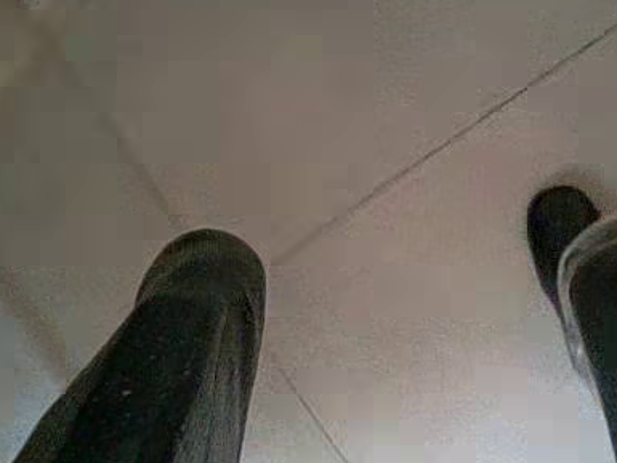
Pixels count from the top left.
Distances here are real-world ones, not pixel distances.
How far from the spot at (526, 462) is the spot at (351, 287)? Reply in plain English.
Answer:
A straight line from the spot at (351, 287) to the spot at (526, 462) would be 0.243 m long.
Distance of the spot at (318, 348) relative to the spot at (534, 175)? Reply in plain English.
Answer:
The spot at (318, 348) lies at a distance from the spot at (534, 175) of about 0.271 m.
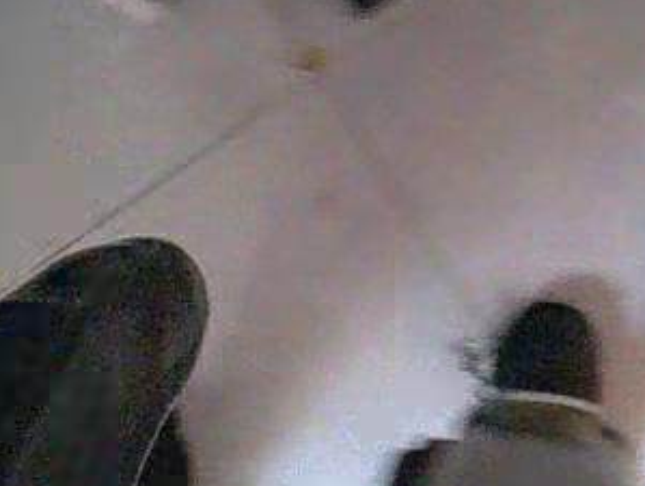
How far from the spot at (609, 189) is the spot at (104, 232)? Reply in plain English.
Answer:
A straight line from the spot at (104, 232) to the spot at (609, 189) would be 0.371 m long.
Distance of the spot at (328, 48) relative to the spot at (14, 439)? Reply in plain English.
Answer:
The spot at (328, 48) lies at a distance from the spot at (14, 439) of about 0.591 m.
